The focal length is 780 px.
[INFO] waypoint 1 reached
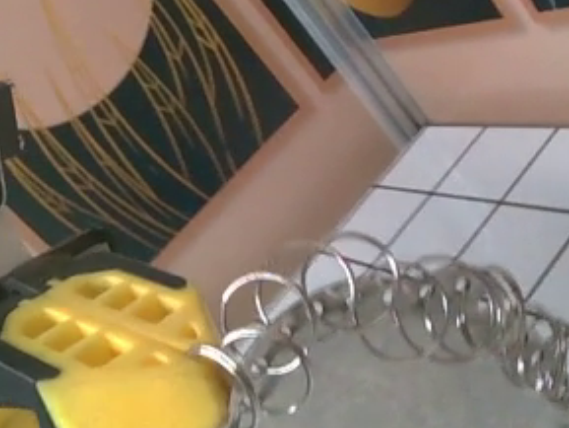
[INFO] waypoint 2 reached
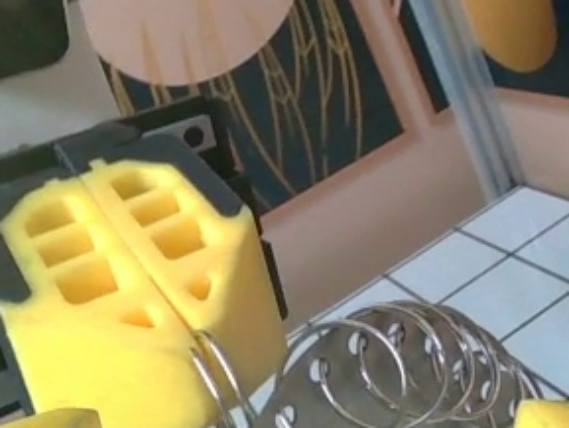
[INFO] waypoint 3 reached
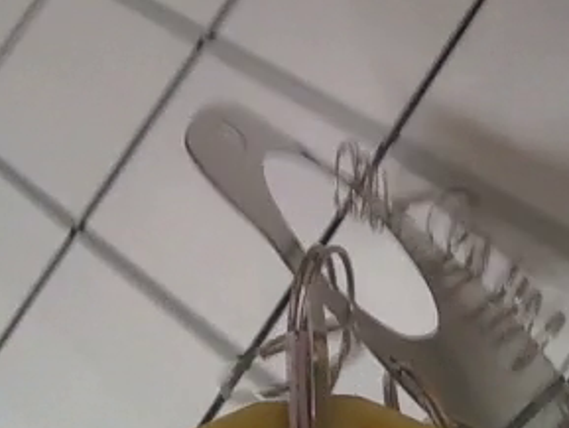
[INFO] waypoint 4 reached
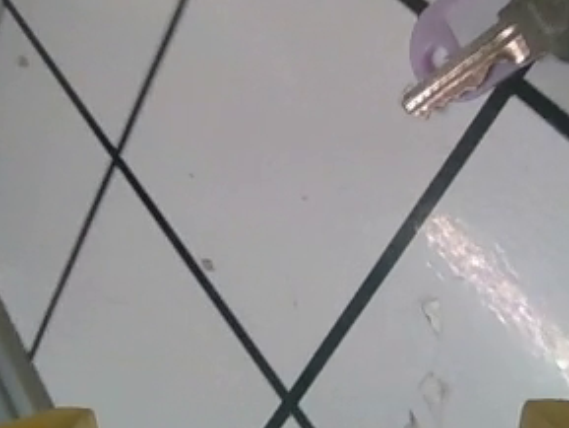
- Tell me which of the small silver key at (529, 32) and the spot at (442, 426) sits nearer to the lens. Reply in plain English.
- I'd say the small silver key at (529, 32).
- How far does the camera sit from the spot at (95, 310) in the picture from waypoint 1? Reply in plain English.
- Looks like 7.9 inches.
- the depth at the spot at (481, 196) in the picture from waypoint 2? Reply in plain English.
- 38.1 inches from the camera.
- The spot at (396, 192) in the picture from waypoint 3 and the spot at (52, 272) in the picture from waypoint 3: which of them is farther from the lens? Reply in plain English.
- It's the spot at (52, 272) in the picture from waypoint 3.
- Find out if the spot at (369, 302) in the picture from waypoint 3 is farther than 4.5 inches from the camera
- Yes.
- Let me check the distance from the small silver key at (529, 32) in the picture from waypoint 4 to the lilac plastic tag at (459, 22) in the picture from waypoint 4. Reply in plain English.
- That's roughly 0.7 inches.
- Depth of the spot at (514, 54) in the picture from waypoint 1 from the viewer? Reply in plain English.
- Somewhere near 29.0 inches.
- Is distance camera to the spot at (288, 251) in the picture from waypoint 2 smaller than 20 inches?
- No.
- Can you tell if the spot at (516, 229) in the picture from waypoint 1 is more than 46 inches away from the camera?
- No.
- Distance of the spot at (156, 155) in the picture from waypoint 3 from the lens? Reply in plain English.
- The spot at (156, 155) in the picture from waypoint 3 sits about 13.2 inches away.
